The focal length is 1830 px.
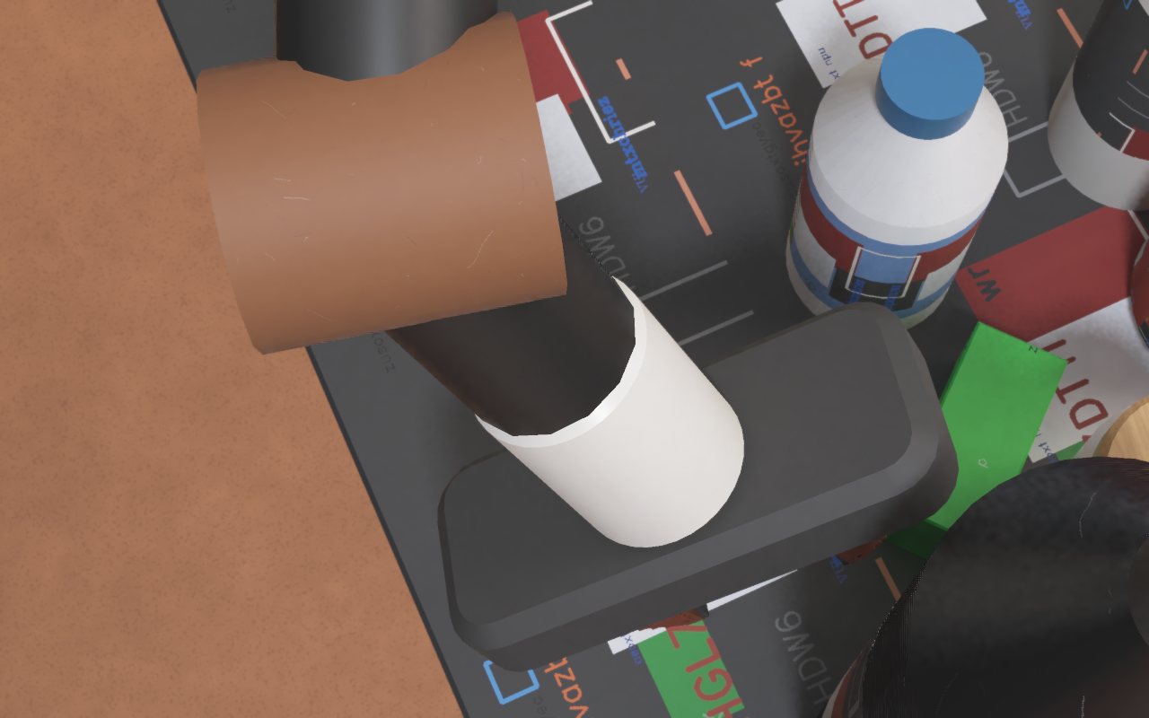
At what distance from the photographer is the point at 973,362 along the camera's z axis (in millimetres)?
605

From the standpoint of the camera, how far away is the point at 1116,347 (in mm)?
650

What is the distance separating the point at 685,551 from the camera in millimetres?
449

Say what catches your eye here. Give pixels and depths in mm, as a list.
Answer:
- box (987, 423): 598 mm

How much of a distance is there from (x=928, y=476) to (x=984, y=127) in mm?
159

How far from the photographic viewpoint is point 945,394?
602mm

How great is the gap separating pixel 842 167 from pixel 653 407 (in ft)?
0.583

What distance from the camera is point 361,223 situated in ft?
1.096

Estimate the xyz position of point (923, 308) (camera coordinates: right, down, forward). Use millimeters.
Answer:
(121, -18, 638)

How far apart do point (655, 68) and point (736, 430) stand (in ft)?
0.894

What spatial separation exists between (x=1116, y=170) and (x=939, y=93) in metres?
0.142

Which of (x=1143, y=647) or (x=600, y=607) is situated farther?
(x=600, y=607)

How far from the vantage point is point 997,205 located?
0.669 m

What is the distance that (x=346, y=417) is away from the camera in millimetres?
647

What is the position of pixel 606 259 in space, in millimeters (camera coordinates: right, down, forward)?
(12, -36, 665)

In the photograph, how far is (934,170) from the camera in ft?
1.801

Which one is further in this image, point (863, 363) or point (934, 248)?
point (934, 248)
